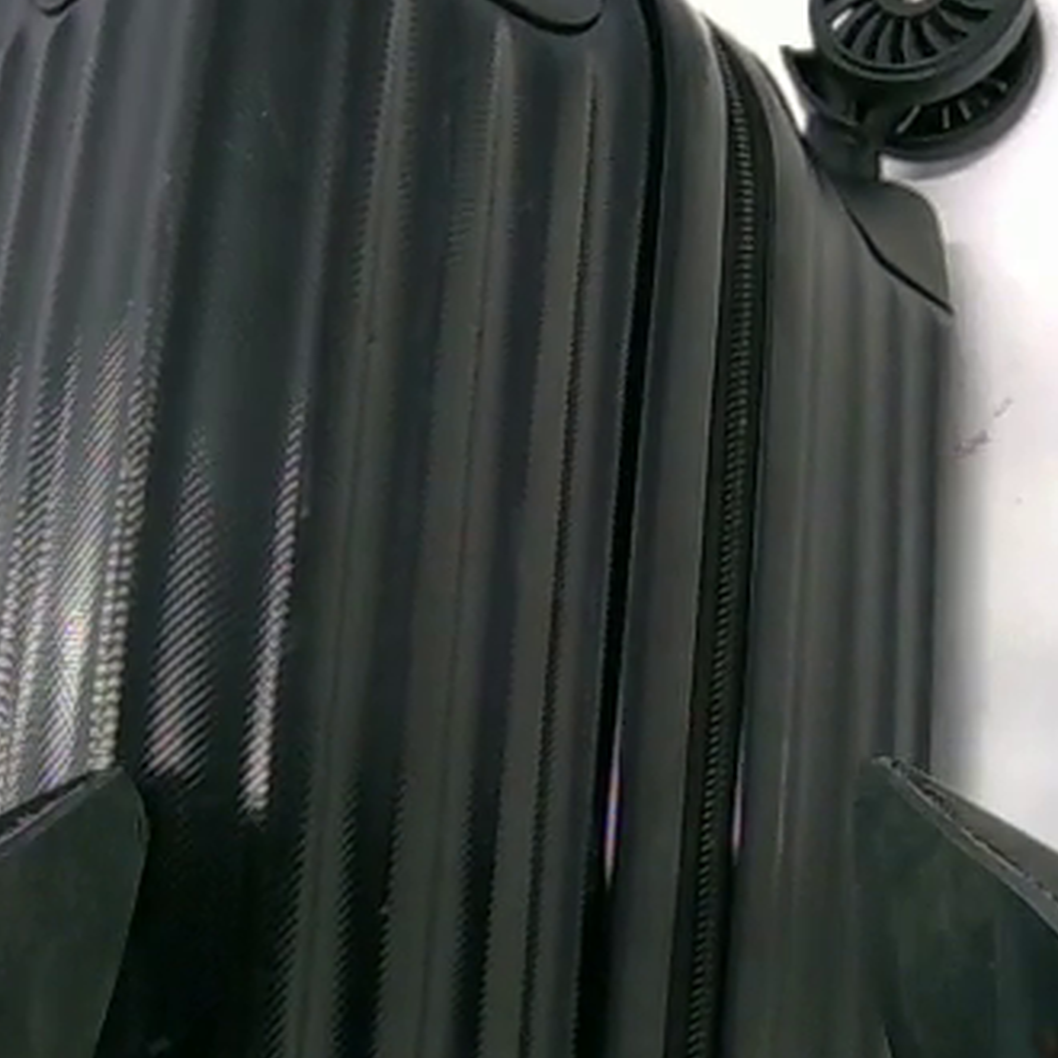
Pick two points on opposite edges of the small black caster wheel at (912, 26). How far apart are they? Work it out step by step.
Actual span ≈ 5.2 cm
Opposite edges: (817, 38), (1033, 12)
Span in the image = √((1033 - 817)² + (38 - 12)²) = 218 px
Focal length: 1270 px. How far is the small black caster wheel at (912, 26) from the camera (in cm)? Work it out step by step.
Depth = focal length · actual span / span in the image = 1270 · 5.2 / 218 = 30.3 cm
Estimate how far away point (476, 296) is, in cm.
17.0
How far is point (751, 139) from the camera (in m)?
0.217
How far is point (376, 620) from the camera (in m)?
0.153
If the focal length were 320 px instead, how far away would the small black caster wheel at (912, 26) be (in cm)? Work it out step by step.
Depth = focal length · actual span / span in the image = 320 · 5.2 / 218 = 7.6 cm
